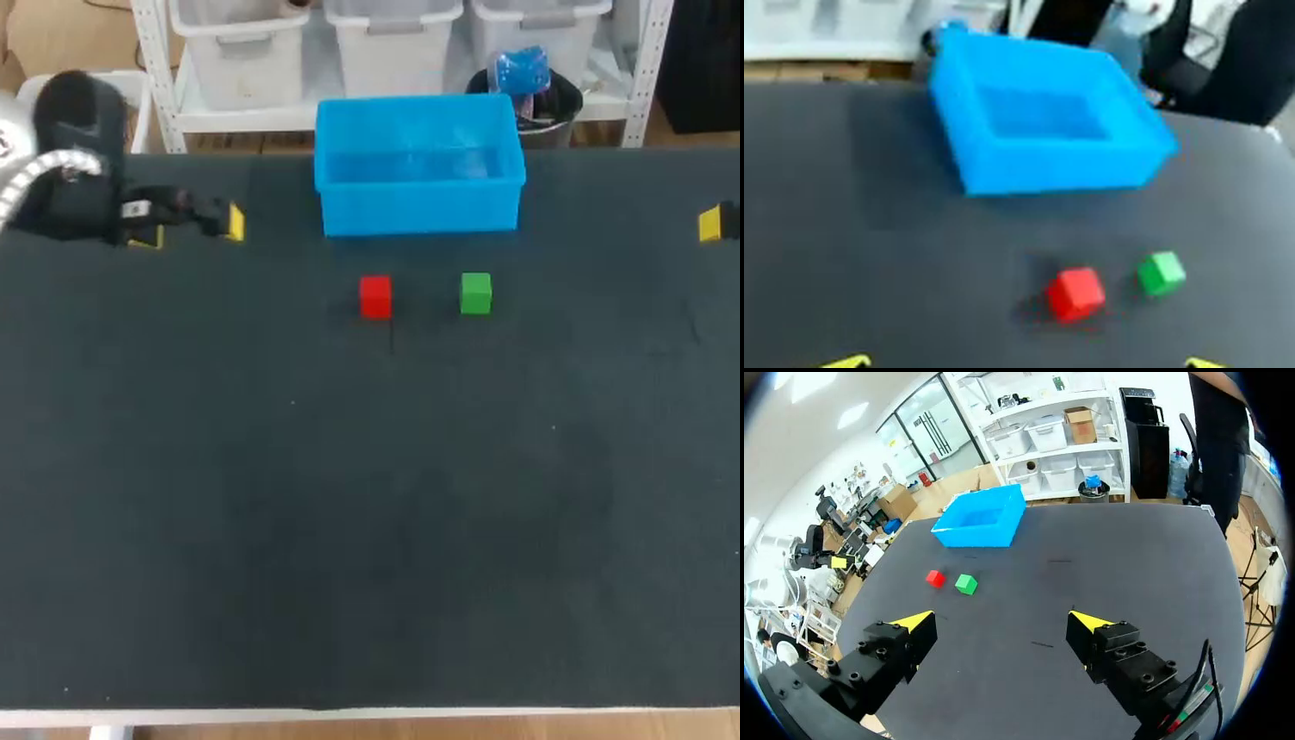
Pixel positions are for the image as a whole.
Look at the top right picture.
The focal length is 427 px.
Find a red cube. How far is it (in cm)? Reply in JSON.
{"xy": [1074, 294], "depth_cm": 31.8}
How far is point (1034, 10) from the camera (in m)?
1.521
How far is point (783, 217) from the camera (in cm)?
29.0
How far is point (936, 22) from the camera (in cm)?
142.3
